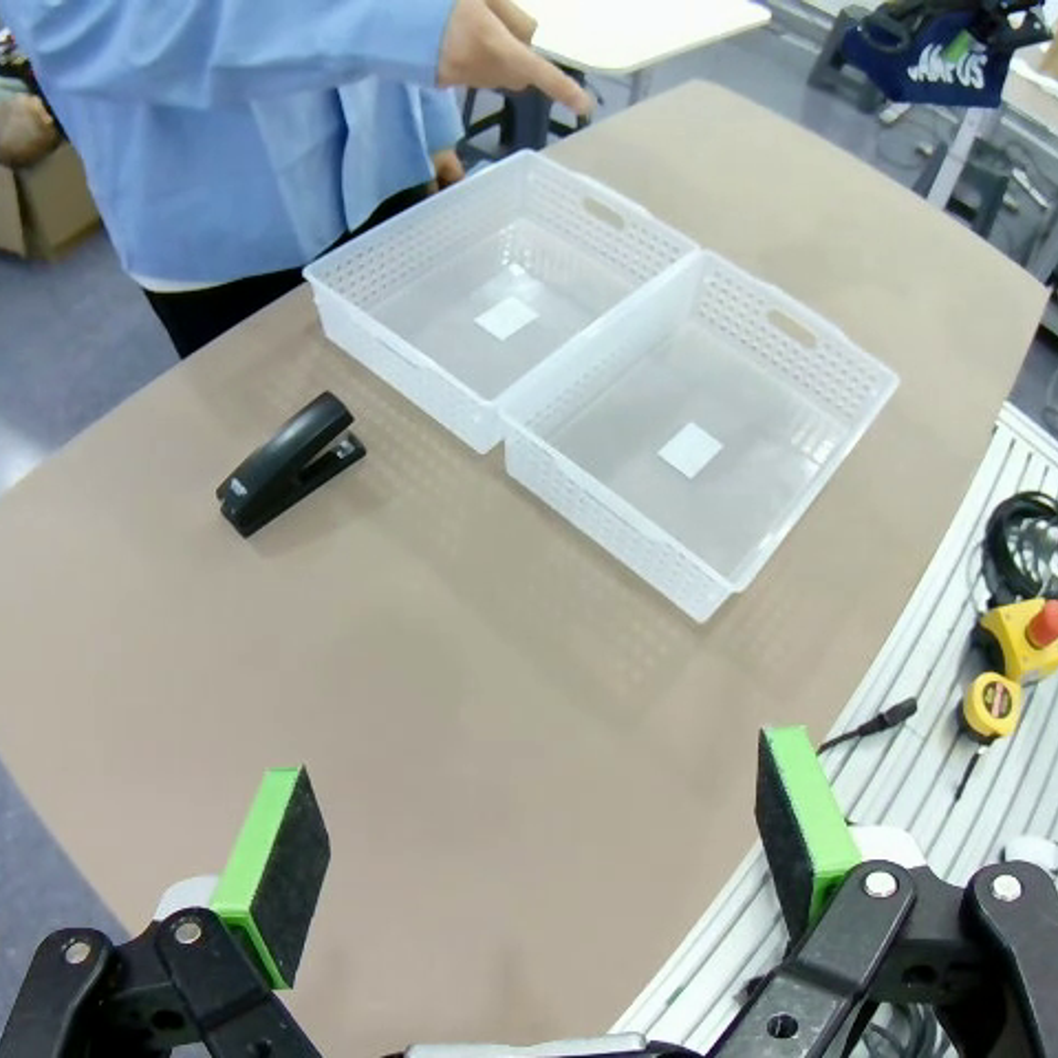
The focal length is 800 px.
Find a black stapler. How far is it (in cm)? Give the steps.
Position in the image: (309, 450)
Edge pixels: (223, 514), (352, 418)
Size in pixels = sqrt((352 - 223)^2 + (514 - 418)^2) = 161 px
Physical size: about 11.7 cm
Distance from the camera = focal length * physical size / size in pixels = 800 * 11.7 / 161 = 58.1 cm
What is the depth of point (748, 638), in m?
0.562
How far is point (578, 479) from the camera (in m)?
0.539
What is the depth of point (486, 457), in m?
0.631
